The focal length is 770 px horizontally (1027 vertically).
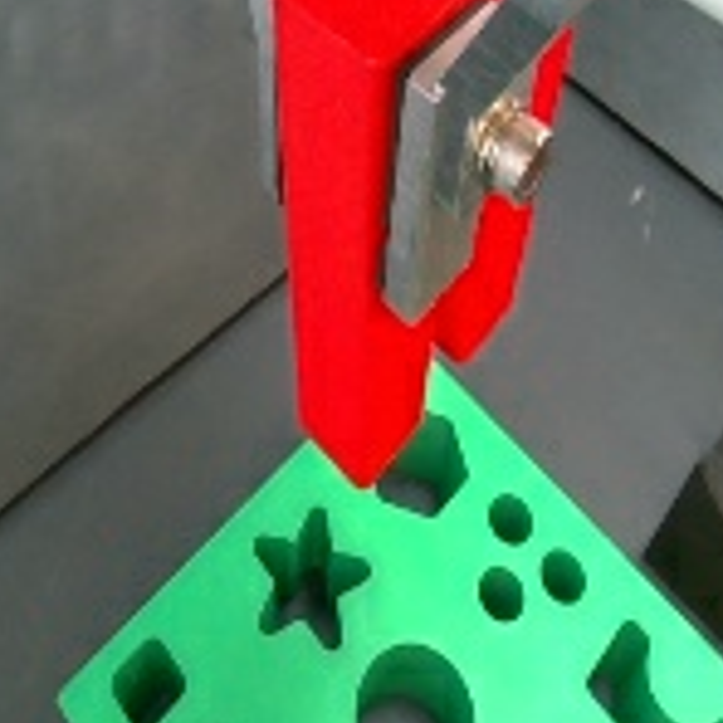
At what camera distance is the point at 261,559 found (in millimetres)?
376

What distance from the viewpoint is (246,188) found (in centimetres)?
49.2

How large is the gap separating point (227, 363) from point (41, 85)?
6.38 inches

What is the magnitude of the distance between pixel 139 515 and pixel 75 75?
0.630 ft

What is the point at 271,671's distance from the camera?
337 mm

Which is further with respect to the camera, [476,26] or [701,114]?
[701,114]

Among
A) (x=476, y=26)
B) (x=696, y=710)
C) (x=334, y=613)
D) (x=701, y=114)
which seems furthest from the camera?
(x=701, y=114)

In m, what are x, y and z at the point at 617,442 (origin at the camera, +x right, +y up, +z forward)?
(0.154, -0.037, 0.472)

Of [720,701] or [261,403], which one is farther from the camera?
[261,403]

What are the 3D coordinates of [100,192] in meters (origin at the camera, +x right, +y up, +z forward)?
(-0.153, 0.074, 0.437)

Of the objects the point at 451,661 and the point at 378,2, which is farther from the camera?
the point at 451,661

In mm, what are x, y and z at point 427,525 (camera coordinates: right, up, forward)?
(32, -60, 379)

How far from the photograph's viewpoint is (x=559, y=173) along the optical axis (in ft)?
1.921

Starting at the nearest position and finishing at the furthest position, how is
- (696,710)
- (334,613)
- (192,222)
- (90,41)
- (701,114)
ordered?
(696,710), (334,613), (90,41), (192,222), (701,114)

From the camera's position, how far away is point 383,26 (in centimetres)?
12.0

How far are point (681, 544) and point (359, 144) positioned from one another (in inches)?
13.58

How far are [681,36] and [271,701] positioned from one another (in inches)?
19.22

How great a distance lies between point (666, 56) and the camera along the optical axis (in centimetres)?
60.0

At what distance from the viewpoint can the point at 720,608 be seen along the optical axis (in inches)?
16.09

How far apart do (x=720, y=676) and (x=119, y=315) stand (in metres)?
0.344

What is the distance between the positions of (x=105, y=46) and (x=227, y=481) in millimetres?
203

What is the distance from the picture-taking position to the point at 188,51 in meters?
0.465

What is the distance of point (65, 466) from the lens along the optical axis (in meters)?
0.433
